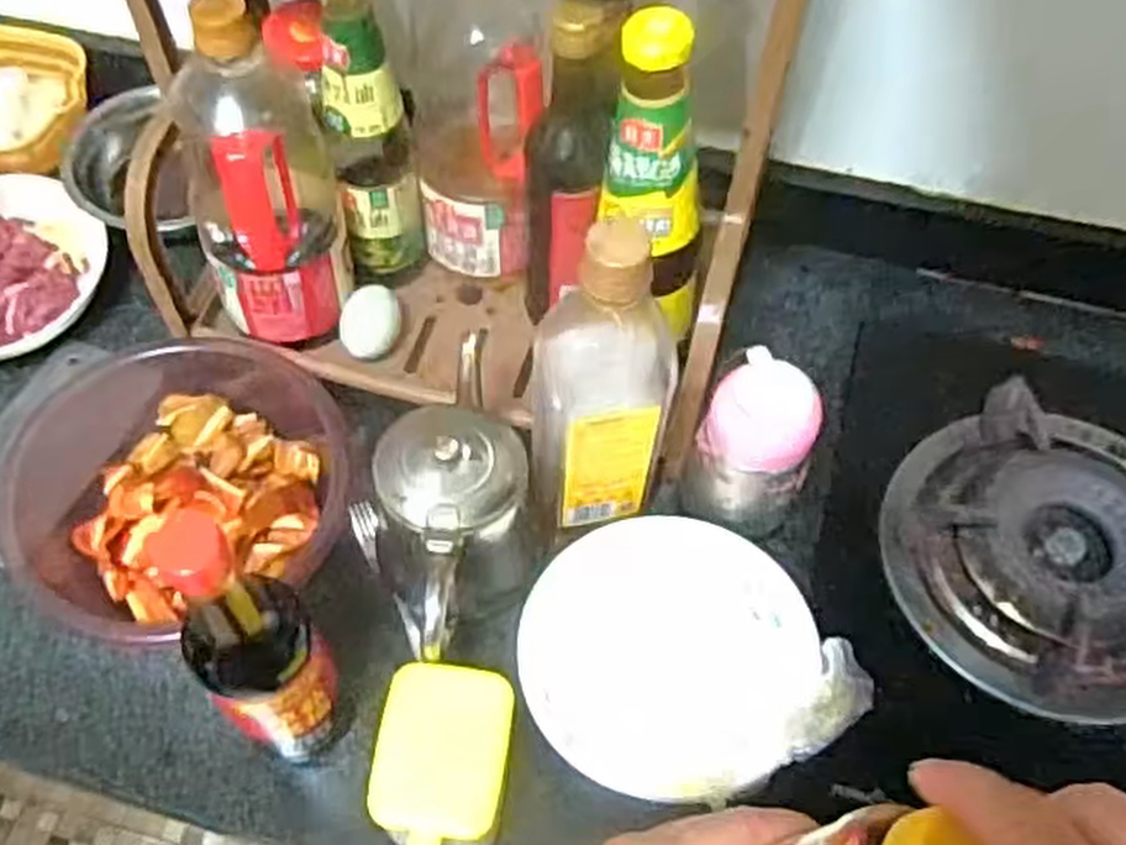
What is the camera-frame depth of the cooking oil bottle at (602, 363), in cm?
56.7
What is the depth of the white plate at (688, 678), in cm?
59.6
